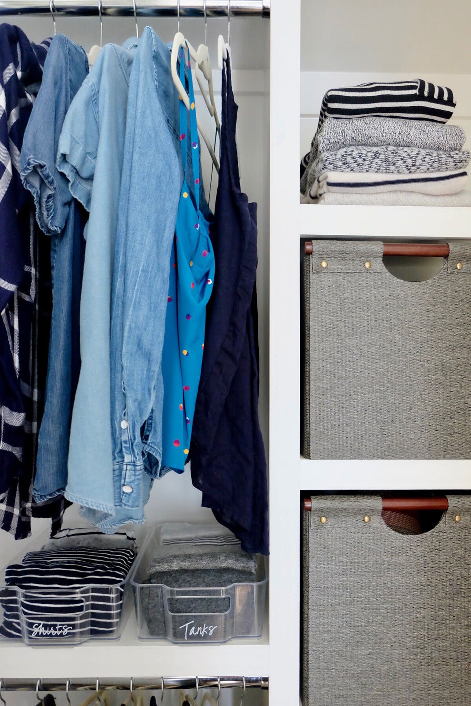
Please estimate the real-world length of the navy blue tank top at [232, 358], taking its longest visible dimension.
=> ~70.3 centimeters.
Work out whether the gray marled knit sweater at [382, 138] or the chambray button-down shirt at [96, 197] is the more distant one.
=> The gray marled knit sweater.
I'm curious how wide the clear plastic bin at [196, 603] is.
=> ~20.7 centimeters.
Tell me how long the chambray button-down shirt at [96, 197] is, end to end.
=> ~63.5 centimeters.
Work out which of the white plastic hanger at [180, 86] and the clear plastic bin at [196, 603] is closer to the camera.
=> The white plastic hanger.
